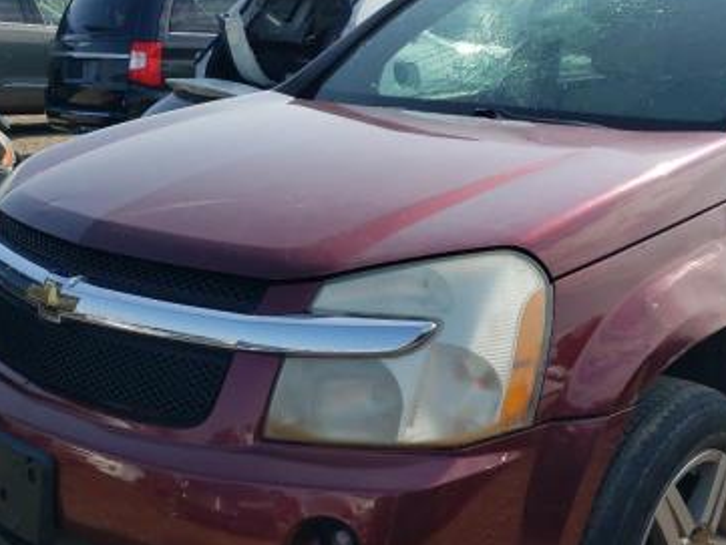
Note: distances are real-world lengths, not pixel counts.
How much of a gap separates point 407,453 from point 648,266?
64 cm

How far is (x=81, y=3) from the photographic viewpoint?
381 inches

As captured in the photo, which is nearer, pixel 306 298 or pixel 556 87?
pixel 306 298

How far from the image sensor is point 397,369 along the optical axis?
1.74 meters

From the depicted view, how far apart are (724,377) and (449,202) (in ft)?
2.97

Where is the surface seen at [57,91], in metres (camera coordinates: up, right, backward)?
(1.60, -2.70, -9.81)

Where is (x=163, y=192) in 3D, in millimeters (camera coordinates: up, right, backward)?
(161, -400, -2196)

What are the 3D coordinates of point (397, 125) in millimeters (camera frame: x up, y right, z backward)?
(368, 88, -2685)

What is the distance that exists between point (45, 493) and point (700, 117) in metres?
1.66

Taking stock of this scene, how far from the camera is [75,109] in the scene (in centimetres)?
961

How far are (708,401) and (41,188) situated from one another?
1.51 meters

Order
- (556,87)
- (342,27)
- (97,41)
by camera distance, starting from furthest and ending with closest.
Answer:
(97,41) > (342,27) > (556,87)

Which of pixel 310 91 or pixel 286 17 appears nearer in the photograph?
pixel 310 91

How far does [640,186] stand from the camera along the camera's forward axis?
6.83ft

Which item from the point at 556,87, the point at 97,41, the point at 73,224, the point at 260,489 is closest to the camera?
the point at 260,489

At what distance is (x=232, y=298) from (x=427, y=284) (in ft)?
1.13

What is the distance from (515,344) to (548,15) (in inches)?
62.0

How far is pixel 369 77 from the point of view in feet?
10.7

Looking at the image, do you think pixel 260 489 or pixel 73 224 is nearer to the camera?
pixel 260 489

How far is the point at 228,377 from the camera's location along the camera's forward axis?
1816 millimetres

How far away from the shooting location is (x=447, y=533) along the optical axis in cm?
171

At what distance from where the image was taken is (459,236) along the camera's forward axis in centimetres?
186

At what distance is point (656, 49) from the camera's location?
2747 millimetres
